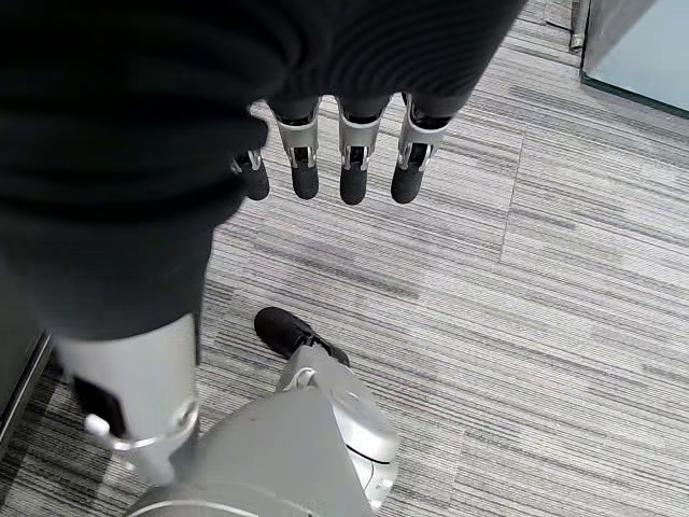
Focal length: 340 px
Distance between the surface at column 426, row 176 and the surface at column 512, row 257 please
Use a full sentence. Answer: Going straight from the surface at column 426, row 176 to the surface at column 512, row 257 covers 22.9 cm.
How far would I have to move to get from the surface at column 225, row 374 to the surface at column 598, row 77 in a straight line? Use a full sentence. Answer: Measured point to point, the surface at column 225, row 374 and the surface at column 598, row 77 are 96.1 cm apart.
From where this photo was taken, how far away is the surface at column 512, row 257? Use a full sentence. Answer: The camera is separated from the surface at column 512, row 257 by 64.7 cm.
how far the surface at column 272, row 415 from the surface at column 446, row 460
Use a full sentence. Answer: The surface at column 446, row 460 lies at a distance from the surface at column 272, row 415 of about 45.9 cm.
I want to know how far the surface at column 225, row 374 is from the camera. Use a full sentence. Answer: Along the camera's viewing axis, the surface at column 225, row 374 is 56.1 cm out.
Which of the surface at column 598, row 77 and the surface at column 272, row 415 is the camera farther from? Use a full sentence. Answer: When the surface at column 598, row 77 and the surface at column 272, row 415 are compared by camera distance, the farther is the surface at column 598, row 77.
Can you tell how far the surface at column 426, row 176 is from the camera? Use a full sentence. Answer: Relative to the camera, the surface at column 426, row 176 sits at a depth of 68.9 cm.
